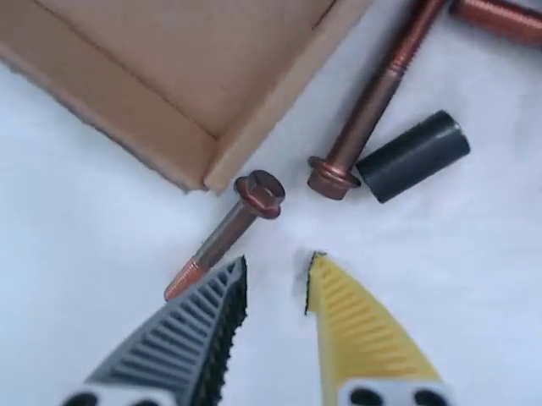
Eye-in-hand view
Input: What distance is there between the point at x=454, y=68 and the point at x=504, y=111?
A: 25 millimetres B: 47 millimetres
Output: A
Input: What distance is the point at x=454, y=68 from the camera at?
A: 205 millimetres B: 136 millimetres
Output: B
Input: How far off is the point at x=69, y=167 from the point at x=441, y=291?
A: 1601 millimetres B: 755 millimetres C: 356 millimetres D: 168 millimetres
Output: D
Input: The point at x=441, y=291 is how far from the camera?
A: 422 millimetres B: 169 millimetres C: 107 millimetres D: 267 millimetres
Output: B
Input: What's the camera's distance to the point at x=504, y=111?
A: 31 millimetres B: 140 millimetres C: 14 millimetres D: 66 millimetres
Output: B
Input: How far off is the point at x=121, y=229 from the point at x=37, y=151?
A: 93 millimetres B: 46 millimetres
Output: B
